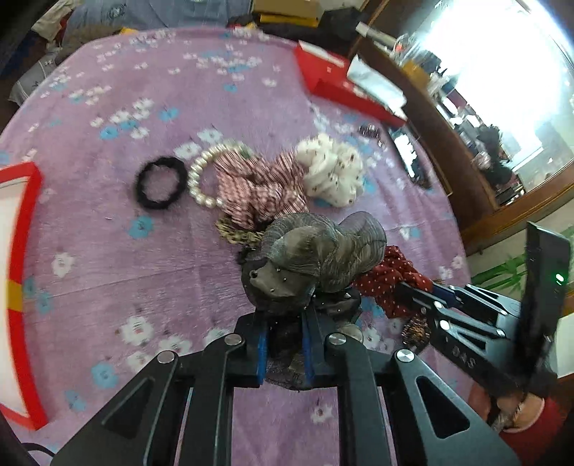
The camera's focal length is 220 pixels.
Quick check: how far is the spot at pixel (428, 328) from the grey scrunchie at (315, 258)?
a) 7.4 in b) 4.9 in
a
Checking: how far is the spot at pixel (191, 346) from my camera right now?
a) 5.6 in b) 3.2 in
a
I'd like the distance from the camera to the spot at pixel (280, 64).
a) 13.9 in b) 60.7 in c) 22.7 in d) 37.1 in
a
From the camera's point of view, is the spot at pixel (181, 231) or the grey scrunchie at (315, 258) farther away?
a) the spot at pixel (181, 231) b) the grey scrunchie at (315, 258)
a
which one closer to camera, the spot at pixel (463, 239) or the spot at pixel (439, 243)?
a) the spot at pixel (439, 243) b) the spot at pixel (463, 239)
a
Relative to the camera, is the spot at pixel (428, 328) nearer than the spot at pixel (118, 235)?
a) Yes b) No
b
